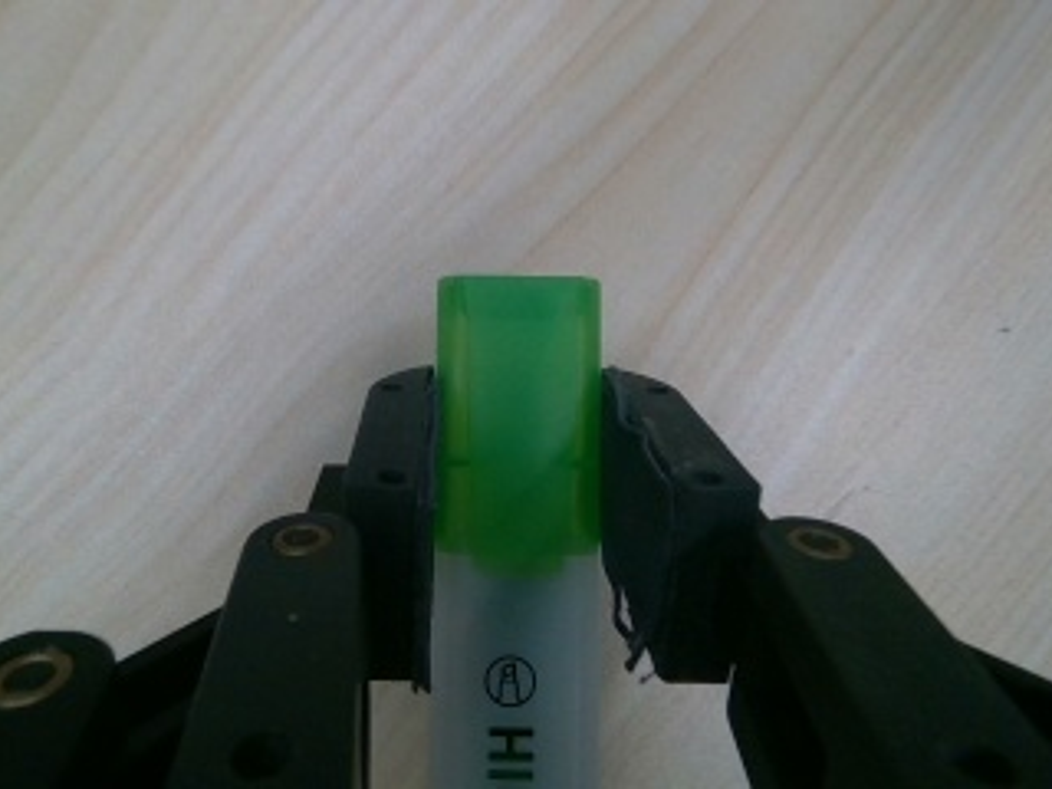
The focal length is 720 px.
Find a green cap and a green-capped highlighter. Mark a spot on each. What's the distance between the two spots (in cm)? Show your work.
Green cap: at (517, 320), depth ~ 9.3 cm
Green-capped highlighter: at (517, 573), depth ~ 9.2 cm
Difference in the image plane ~ 3.3 cm
Depth difference = 9.3 - 9.2 = 0.1 cm
Distance = sqrt(difference in the image plane**2 + depth difference**2) = sqrt(3.3**2 + 0.1**2) = 3.3 cm
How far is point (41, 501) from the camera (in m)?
0.13
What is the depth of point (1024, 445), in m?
0.13
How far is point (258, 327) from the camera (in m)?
0.14
